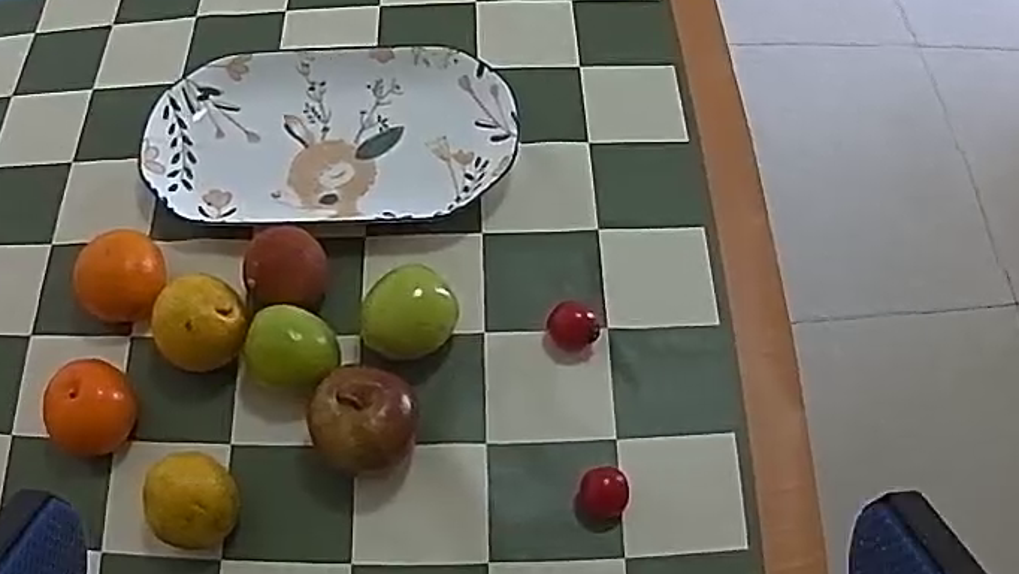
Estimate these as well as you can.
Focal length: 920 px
How long is the oval patterned plate at its longest point, in centimeters? A rough figure will do. 27 centimeters.
How much jaw opening does the green apple seen at 411,307 require, in centimeters? A rough figure will do. 6 centimeters.
For this image, determine the depth of the oval patterned plate. I need it in centimeters. A rough figure will do. 66 centimeters.
Depth reading at the green apple seen at 411,307, in centimeters? A rough figure will do. 55 centimeters.
